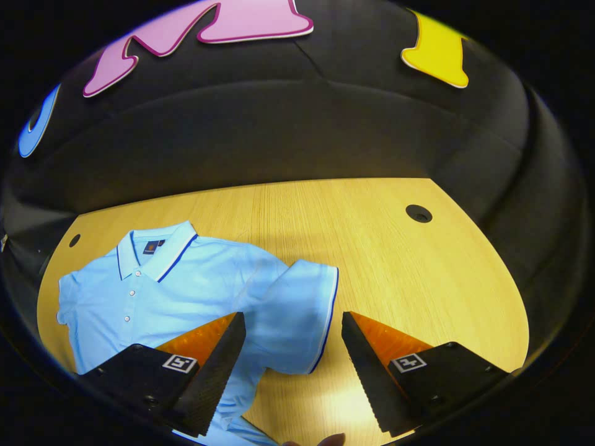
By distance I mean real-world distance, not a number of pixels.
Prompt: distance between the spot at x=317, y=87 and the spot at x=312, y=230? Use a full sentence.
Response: The straight-line distance between the spot at x=317, y=87 and the spot at x=312, y=230 is 25.2 centimetres.

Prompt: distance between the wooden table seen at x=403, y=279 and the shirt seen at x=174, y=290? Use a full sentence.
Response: The straight-line distance between the wooden table seen at x=403, y=279 and the shirt seen at x=174, y=290 is 29.7 centimetres.

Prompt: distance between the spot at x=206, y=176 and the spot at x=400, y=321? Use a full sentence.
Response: The straight-line distance between the spot at x=206, y=176 and the spot at x=400, y=321 is 42.4 centimetres.

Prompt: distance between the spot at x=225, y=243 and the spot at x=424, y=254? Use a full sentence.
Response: The straight-line distance between the spot at x=225, y=243 and the spot at x=424, y=254 is 29.4 centimetres.

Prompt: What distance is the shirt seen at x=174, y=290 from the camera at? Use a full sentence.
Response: From the lens, the shirt seen at x=174, y=290 is about 21.2 centimetres away.

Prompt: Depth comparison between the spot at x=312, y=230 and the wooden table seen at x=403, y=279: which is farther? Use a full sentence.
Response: In terms of distance to the camera, between the spot at x=312, y=230 and the wooden table seen at x=403, y=279 the larger belongs to the spot at x=312, y=230.

